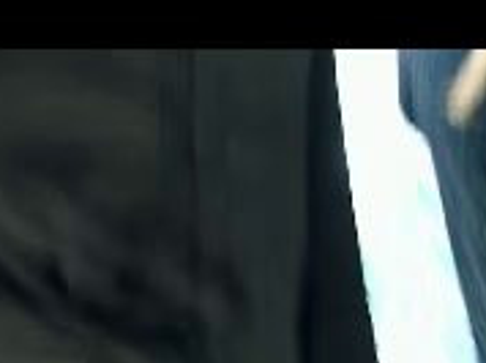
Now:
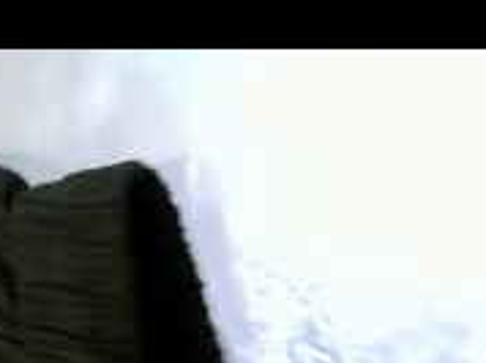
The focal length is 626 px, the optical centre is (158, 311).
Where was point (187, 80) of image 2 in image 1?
out of view
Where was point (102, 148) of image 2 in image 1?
out of view
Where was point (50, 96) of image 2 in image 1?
out of view
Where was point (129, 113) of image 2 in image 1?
out of view
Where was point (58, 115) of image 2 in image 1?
out of view
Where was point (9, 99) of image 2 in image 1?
out of view
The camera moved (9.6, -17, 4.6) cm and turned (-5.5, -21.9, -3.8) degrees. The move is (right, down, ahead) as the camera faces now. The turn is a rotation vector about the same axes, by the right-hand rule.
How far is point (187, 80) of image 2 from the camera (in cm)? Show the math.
Same point in image 1: out of view, so can't triangulate
Estimated depth ~ 22.1 cm
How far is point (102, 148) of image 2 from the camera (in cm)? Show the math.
Same point in image 1: out of view, so can't triangulate
Estimated depth ~ 24.6 cm
